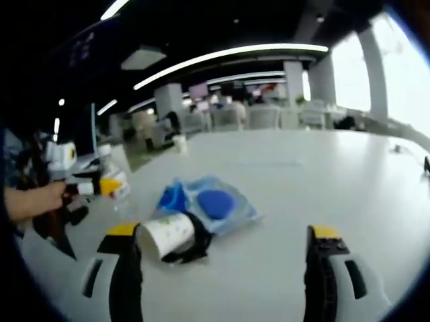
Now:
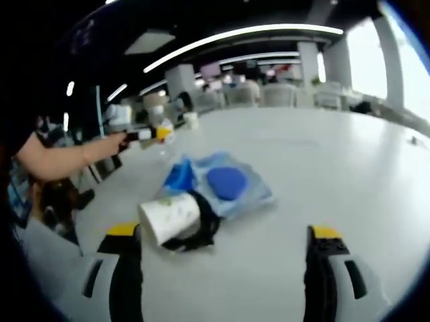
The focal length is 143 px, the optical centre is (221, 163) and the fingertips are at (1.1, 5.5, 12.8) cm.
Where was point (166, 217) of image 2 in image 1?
[166, 234]
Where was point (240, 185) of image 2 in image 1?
[228, 206]
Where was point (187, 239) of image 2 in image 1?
[183, 253]
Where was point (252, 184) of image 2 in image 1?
[238, 205]
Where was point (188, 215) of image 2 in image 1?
[184, 232]
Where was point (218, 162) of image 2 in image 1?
[207, 185]
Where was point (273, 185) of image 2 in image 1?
[257, 205]
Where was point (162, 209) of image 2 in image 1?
[162, 227]
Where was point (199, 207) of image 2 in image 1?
[193, 225]
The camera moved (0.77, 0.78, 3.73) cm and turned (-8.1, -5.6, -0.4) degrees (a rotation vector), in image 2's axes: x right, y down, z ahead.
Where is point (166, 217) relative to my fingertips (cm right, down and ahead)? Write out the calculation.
Same point in image 1: (166, 234)
Lens distortion: too large to triangulate
Estimated depth ≈ 16.8 cm
Right of the camera ≈ -7.2 cm
Down from the camera ≈ 7.0 cm
Offset = (right, down, depth) - fingertips = (-7.2, 7.0, 16.8) - (1.1, 5.5, 12.8) = (-8.3, 1.5, 4.0) cm
Would the fingertips close on that exact spot? no
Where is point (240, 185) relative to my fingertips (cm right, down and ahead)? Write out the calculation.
Same point in image 1: (228, 206)
Lens distortion: small
Corrected for the turn = (228, 206) rotated by (8.1, 5.6, 0.4) degrees = (241, 185)
Disparity in x = 241 - 240 = 1 px, too small to triangulate
Estimated depth ≈ 26.7 cm
Right of the camera ≈ 3.7 cm
Down from the camera ≈ 4.1 cm
Offset = (right, down, depth) - fingertips = (3.7, 4.1, 26.7) - (1.1, 5.5, 12.8) = (2.6, -1.4, 13.9) cm
Would the fingertips close on that exact spot? no
